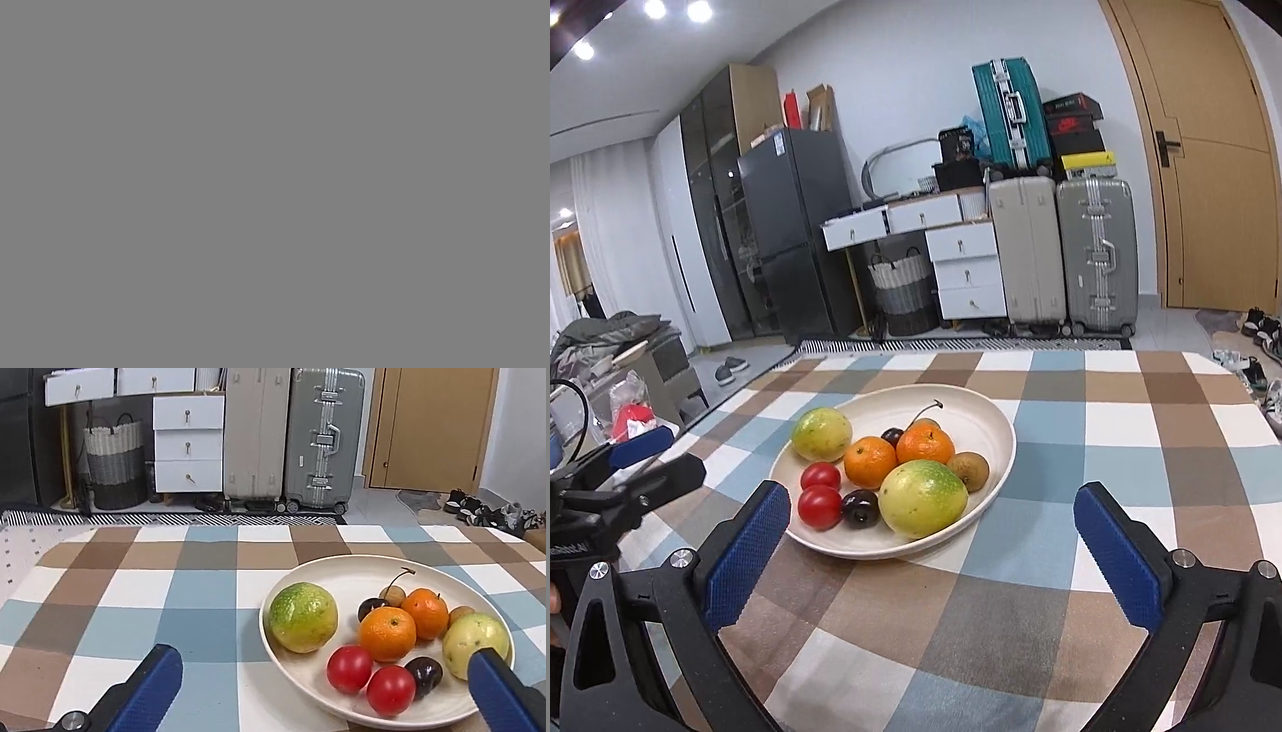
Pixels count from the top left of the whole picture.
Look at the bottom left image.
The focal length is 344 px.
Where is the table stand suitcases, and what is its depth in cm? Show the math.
Position in the image: (295, 437)
Opposite edges: (287, 436), (359, 441)
Size in the image = sqrt((359 - 287)^2 + (441 - 436)^2) = 72 px
Real size ≈ 35.2 cm
Depth = focal length * real size / size in the image = 344 * 35.2 / 72 = 168.2 cm
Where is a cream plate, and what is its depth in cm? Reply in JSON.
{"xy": [379, 568], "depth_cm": 33.6}
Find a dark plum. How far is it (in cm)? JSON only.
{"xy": [423, 670], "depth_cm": 20.5}
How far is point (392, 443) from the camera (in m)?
2.201
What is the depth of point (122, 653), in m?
0.217
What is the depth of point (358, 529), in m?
0.470
